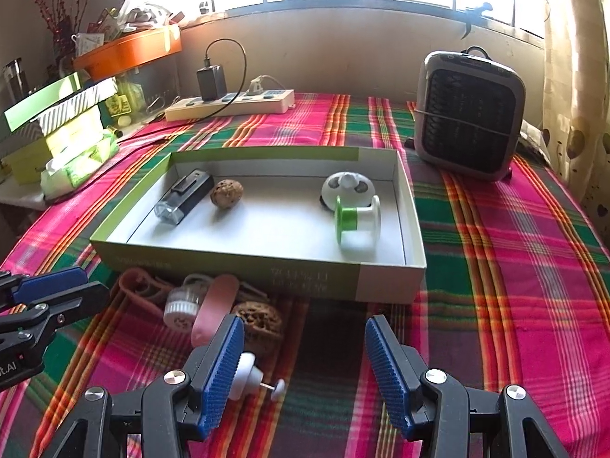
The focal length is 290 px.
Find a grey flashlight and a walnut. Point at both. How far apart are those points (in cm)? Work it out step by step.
Grey flashlight: at (183, 197), depth ~ 24.0 cm
Walnut: at (226, 192), depth ~ 23.2 cm
Offset in the image plane ~ 4.3 cm
Depth offset = 24.0 - 23.2 = 0.8 cm
Straight-line distance = sqrt(offset in the image plane**2 + depth offset**2) = sqrt(4.3**2 + 0.8**2) = 4.4 cm
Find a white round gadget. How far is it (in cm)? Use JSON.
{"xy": [347, 185], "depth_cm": 22.9}
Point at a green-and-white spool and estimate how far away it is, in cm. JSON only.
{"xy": [358, 220], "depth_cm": 19.5}
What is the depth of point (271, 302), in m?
0.178
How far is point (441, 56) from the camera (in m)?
0.210
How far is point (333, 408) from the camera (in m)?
0.130
